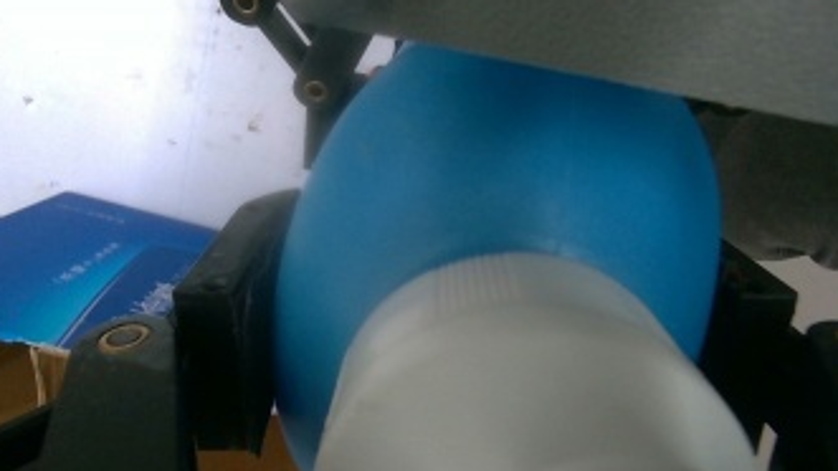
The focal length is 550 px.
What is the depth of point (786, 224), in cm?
47.9
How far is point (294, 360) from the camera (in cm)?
7.8
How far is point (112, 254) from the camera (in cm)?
32.2
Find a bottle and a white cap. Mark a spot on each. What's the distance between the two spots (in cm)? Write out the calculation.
Bottle: at (507, 173), depth ≈ 6.7 cm
White cap: at (522, 388), depth ≈ 4.8 cm
Offset across the image ≈ 2.0 cm
Depth offset = 6.7 - 4.8 = 1.9 cm
Distance = √(offset across the image² + depth offset²) = √(2.0² + 1.9²) = 2.8 cm
